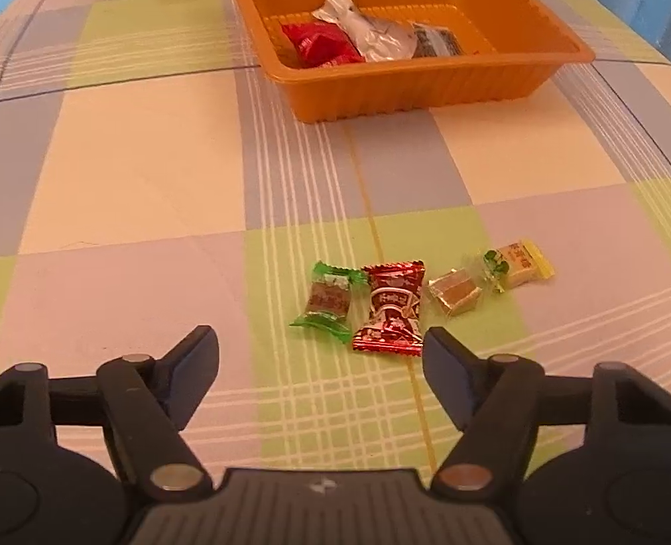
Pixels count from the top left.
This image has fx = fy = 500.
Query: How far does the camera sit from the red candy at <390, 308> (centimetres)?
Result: The depth is 24.8 centimetres.
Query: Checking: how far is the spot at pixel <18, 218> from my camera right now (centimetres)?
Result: About 27.7 centimetres.
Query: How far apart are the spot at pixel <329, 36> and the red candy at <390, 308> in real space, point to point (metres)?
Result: Somewhere around 0.237 metres.
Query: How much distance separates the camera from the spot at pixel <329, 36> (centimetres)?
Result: I'd estimate 36.2 centimetres.
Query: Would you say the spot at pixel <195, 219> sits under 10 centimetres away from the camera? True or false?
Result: False.
